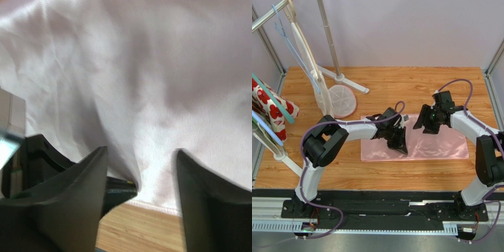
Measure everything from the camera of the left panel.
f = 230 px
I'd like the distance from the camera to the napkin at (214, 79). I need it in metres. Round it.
The camera is 0.16m from the napkin at (214, 79).
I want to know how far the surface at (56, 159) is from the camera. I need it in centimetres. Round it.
The surface at (56, 159) sits about 19cm away.
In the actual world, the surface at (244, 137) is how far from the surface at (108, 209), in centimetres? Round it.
Looks like 15cm.
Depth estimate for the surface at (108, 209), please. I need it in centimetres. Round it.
Close to 24cm.
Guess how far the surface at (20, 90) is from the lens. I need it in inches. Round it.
It's about 11in away.
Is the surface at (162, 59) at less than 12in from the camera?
Yep.
